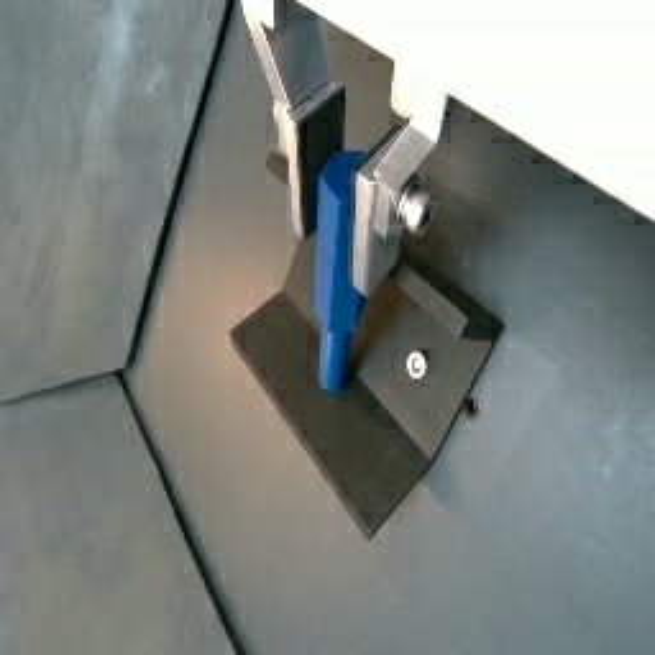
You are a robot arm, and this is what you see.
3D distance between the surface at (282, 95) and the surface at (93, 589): 31.3 centimeters.
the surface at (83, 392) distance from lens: 39.3 centimeters.
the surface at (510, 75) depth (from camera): 6.2 centimeters.
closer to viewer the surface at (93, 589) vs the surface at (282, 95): The surface at (282, 95).
